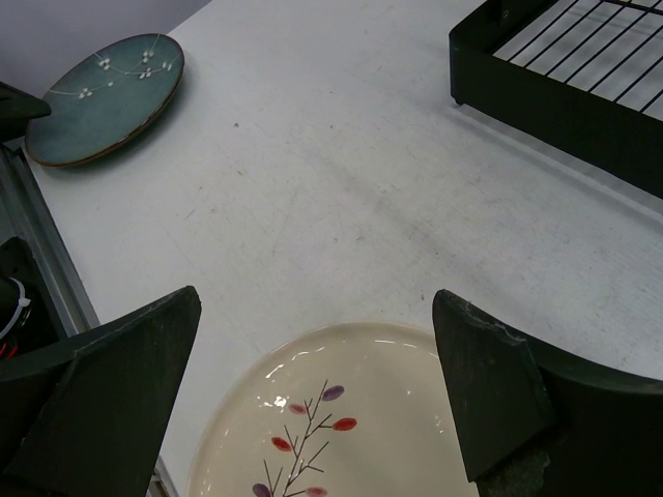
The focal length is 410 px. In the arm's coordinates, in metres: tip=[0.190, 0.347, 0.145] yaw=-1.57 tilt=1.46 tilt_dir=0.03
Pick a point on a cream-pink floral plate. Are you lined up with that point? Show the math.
Cream-pink floral plate: at (342, 414)
Where the gripper would land, going straight down: (378, 383)
Error right in the image ≈ -0.024 m
Error up in the image ≈ -0.017 m
Image right, in the arm's axes = (cos(yaw), sin(yaw)) = (cos(-1.57), sin(-1.57)) = (0.001, -1.000)
Image up, in the arm's axes = (-sin(yaw), cos(yaw)) = (1.000, 0.001)
Move = error right × image right + error up × image up = -0.024 × (0.001, -1.000) + (-0.017) × (1.000, 0.001) = (-0.017, 0.024) m
Goal = tip + move = (0.190, 0.347) + (-0.017, 0.024) = (0.173, 0.371) m
Length of the move = √((-0.017)² + 0.024²) = 0.029 m
Lined up (within 0.02 m)? 0.029 ≥ 0.02, so no
